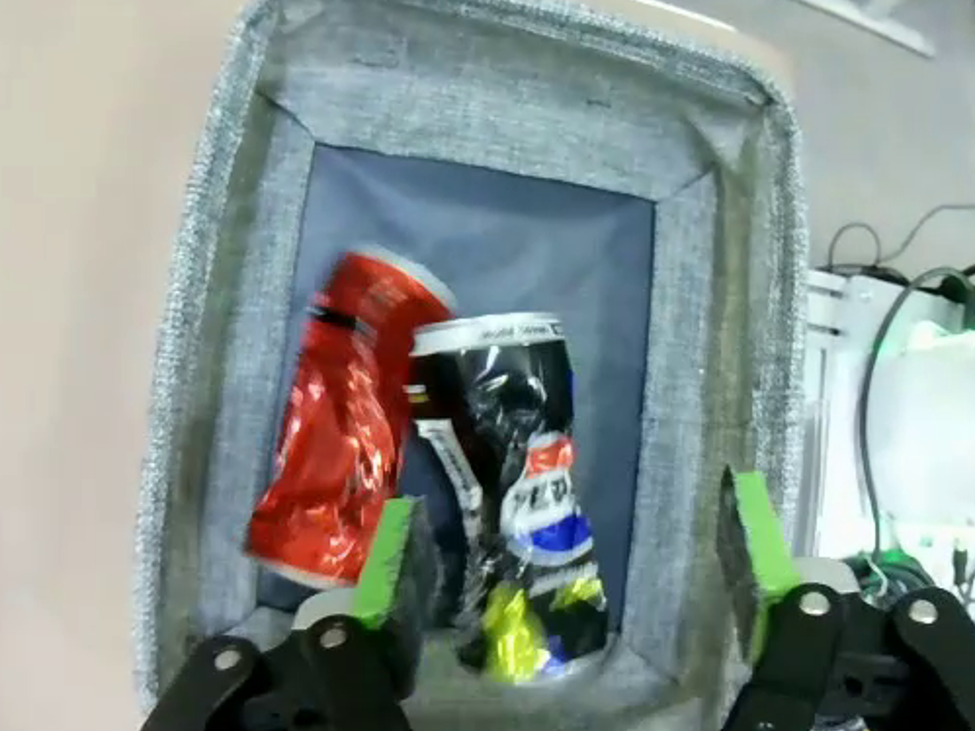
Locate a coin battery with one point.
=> I can't tell, because I don't see any coin battery.
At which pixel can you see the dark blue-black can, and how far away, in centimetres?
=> (508, 489), 22.9 centimetres
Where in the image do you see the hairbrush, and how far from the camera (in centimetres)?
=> I can't tell, because I don't see any hairbrush.
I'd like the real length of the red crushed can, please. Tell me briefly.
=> around 12.3 centimetres
